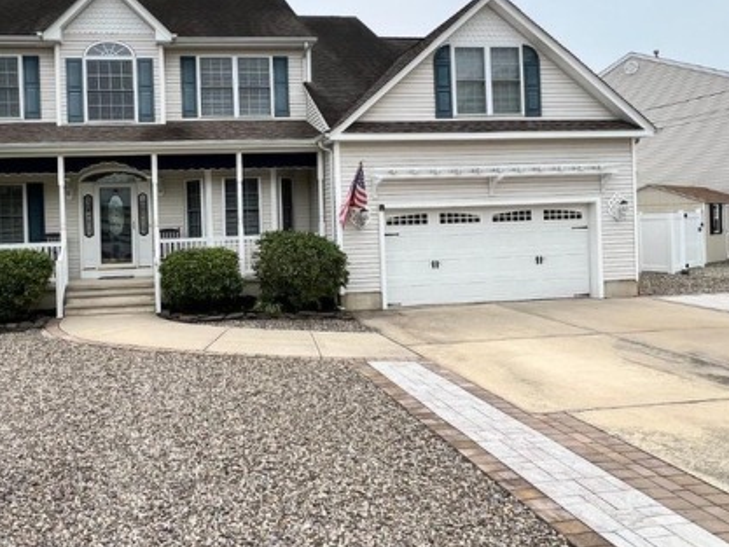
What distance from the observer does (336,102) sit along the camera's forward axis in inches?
580

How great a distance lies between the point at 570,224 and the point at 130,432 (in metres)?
11.5

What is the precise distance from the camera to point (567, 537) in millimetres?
3976

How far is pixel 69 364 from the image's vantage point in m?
7.68

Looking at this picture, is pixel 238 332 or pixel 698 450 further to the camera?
pixel 238 332

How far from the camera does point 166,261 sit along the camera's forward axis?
11.5 meters

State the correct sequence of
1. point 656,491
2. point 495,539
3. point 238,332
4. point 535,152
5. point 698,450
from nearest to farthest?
point 495,539, point 656,491, point 698,450, point 238,332, point 535,152

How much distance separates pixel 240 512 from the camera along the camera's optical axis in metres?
3.94

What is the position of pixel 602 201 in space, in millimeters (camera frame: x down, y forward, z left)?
(-1636, 14476, -4949)

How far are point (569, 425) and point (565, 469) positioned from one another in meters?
1.13

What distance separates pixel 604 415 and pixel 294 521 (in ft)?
12.0

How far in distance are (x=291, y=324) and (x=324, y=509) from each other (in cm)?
722

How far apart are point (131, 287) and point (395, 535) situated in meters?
10.2

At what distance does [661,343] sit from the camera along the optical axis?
9.94 m

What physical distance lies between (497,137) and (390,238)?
10.0ft

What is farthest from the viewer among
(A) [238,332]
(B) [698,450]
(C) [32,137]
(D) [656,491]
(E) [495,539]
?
(C) [32,137]

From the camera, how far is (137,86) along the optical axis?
13.4 meters

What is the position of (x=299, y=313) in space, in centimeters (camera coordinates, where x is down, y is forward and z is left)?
(76, 1204, 137)

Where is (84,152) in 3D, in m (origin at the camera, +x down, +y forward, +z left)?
(-2.46, 11.32, 5.70)

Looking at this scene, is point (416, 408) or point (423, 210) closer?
point (416, 408)

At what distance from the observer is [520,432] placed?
5829 mm

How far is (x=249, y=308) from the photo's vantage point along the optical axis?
12.3 m

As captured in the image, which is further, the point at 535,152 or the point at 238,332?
the point at 535,152
